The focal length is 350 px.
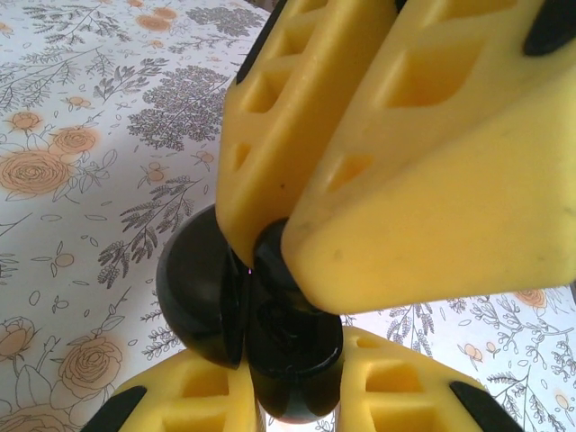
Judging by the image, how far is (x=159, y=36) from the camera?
0.412 m

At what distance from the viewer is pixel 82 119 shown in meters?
0.282

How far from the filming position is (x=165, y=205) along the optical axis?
250 mm

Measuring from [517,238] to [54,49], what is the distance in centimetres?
41.9

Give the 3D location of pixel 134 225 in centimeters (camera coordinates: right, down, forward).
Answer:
(-10.4, 0.6, 23.1)

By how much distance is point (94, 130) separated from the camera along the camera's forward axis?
0.910ft

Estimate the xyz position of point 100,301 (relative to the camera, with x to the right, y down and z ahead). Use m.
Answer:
(-0.106, 0.047, 0.193)

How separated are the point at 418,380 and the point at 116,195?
0.234m

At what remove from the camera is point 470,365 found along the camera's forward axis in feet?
0.780

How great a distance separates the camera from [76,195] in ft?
0.763

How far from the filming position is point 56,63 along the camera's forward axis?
0.319 meters

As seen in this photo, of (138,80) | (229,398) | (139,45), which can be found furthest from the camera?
(139,45)

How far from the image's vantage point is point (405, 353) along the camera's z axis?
73 mm

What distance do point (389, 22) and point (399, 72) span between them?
1.21 inches

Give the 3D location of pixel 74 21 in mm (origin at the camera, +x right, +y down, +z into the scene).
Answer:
(-236, -213, 378)

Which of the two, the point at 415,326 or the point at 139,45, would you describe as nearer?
the point at 415,326

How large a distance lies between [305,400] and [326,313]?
1.7 centimetres

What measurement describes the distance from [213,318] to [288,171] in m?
0.028

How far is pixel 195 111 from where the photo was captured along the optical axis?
0.335 m

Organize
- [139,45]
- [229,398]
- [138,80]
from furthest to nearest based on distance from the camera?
[139,45] > [138,80] > [229,398]

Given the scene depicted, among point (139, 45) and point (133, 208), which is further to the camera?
point (139, 45)

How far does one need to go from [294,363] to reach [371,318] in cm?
18.8

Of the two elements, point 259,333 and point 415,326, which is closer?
point 259,333
